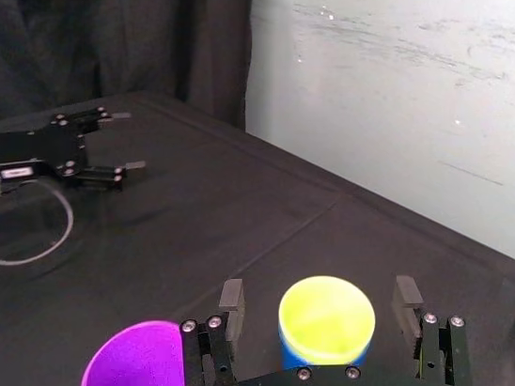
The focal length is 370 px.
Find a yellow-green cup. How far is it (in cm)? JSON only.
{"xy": [327, 316], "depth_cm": 26.4}
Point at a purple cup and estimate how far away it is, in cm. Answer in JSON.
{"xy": [132, 360], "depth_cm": 24.8}
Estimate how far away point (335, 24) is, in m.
0.792
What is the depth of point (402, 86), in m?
0.733
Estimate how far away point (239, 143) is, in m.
0.655
